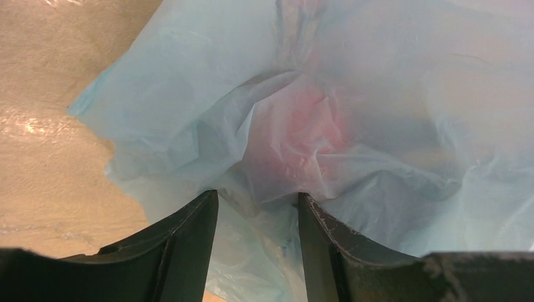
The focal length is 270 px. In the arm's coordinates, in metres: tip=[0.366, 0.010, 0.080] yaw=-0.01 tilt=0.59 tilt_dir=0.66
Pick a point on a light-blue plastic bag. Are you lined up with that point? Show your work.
Light-blue plastic bag: at (351, 100)
Where the gripper would land: (240, 177)
Offset right in the image ≈ 0.079 m
Offset up in the image ≈ 0.039 m
Image right, in the arm's axes = (cos(yaw), sin(yaw)) = (cos(-0.01), sin(-0.01)) = (1.000, -0.010)
Image up, in the arm's axes = (-sin(yaw), cos(yaw)) = (0.010, 1.000)
Move = offset right * image right + offset up * image up = 0.079 * (1.000, -0.010) + 0.039 * (0.010, 1.000) = (0.079, 0.038) m
Goal = tip + move = (0.366, 0.010) + (0.079, 0.038) = (0.445, 0.048) m
Distance to move = sqrt(0.079^2 + 0.038^2) = 0.088 m
Lined up (within 0.02 m)? 0.088 >= 0.02, so no
